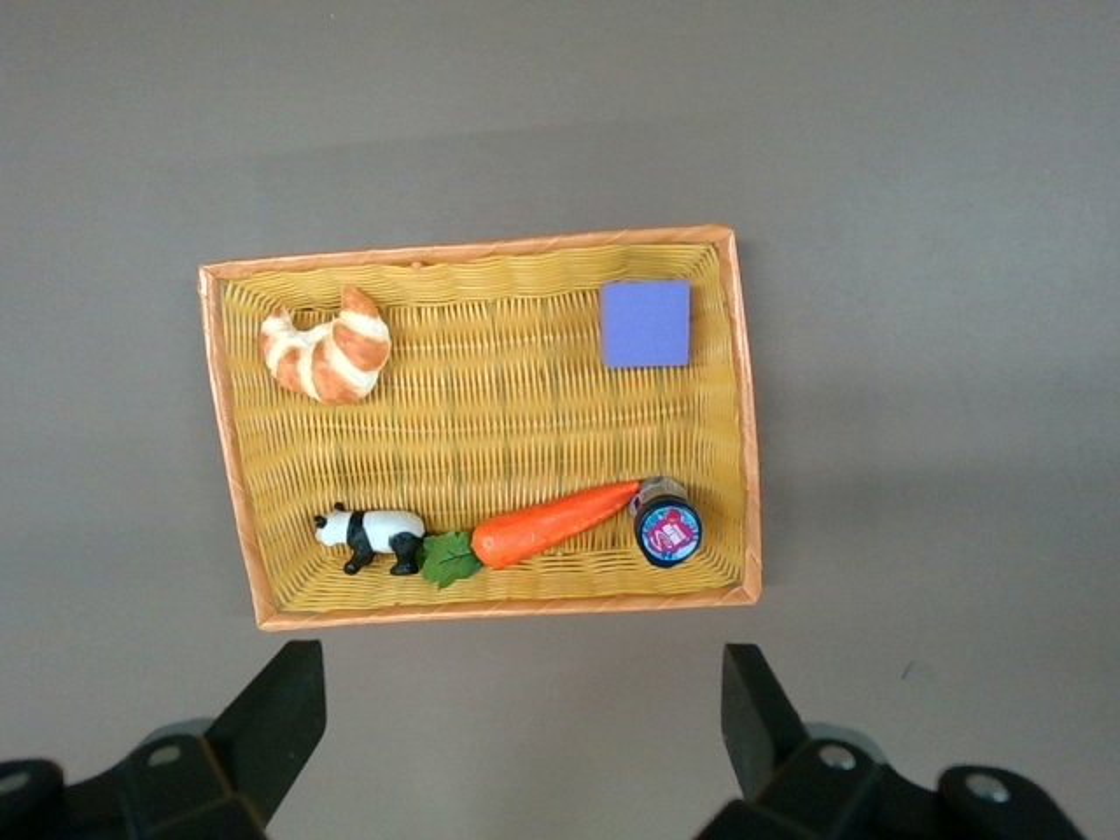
**With the gripper at the image centre, which of its sides is more likely to bump the croissant, left or right?
1: right
2: left**
2

**If a printed copy of the photo were rotated by 180 degrees once, where would the croissant be, left or right?
1: left
2: right**
2

